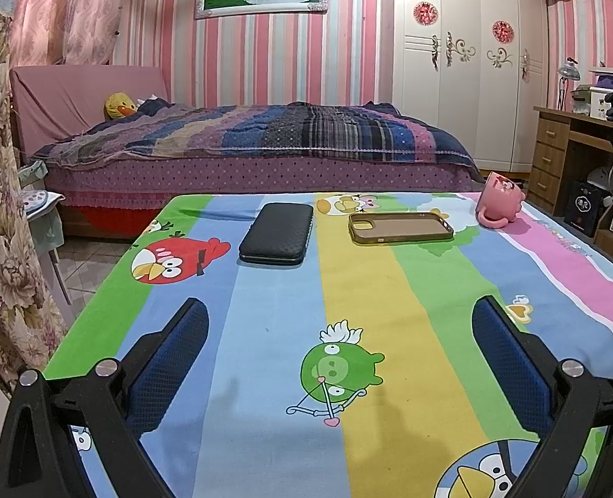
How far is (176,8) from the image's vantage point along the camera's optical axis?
244.0 cm

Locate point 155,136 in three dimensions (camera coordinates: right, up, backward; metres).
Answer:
(-0.700, 0.485, -1.292)

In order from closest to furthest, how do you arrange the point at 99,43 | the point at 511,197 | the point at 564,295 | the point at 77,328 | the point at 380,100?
the point at 77,328 → the point at 564,295 → the point at 511,197 → the point at 99,43 → the point at 380,100

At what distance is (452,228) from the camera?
44.6cm

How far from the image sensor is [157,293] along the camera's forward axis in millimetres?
328

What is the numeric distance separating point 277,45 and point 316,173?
2.245m

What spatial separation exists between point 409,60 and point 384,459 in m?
2.678

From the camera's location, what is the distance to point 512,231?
0.446 m

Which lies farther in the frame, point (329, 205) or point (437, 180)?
point (437, 180)

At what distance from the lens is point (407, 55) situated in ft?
7.012

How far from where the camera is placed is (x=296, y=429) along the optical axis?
19.6 centimetres

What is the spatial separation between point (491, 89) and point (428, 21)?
0.817m

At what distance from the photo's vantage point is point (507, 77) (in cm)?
212.4

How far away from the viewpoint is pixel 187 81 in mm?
2826

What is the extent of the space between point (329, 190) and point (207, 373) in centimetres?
103.4

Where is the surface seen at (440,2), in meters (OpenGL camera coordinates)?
(1.063, 2.004, -1.896)

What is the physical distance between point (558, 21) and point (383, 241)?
322.2 cm

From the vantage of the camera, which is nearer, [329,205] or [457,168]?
[329,205]

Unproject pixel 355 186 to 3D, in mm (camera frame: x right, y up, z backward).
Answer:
(186, 234, -1195)

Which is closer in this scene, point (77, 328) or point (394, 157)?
point (77, 328)

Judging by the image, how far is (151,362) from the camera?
0.075 m

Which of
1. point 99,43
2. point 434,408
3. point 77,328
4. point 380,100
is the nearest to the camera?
point 434,408

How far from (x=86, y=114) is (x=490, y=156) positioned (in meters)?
3.273
